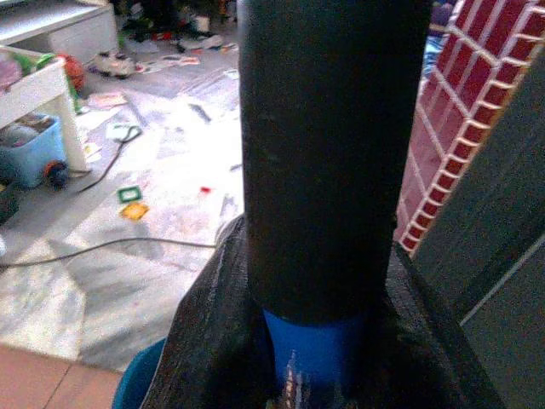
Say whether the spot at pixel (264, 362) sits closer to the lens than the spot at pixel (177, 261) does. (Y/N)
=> Y
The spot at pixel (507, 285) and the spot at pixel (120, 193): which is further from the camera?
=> the spot at pixel (120, 193)
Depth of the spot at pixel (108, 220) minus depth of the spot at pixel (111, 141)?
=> -12 inches
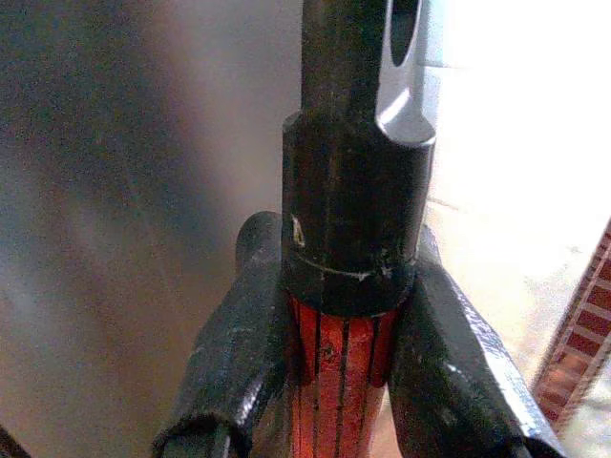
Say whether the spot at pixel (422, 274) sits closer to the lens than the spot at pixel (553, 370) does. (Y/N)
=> Y
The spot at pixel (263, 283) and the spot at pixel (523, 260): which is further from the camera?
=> the spot at pixel (523, 260)
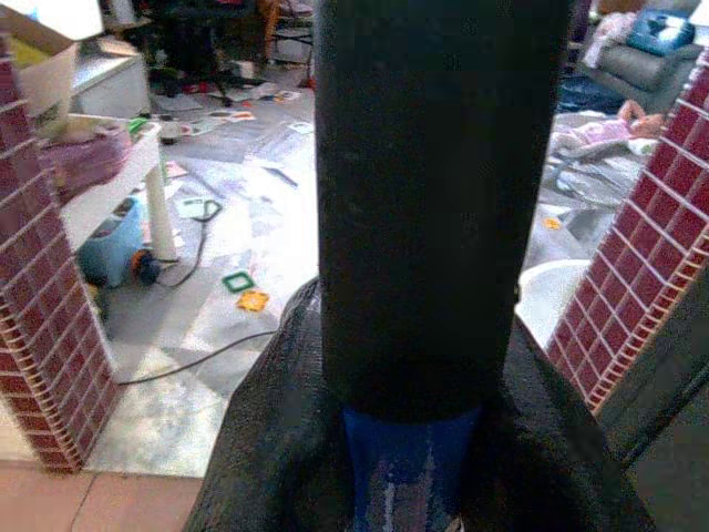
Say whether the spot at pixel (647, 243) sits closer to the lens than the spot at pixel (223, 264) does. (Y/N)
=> Y
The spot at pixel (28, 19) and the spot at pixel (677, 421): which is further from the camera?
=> the spot at pixel (28, 19)
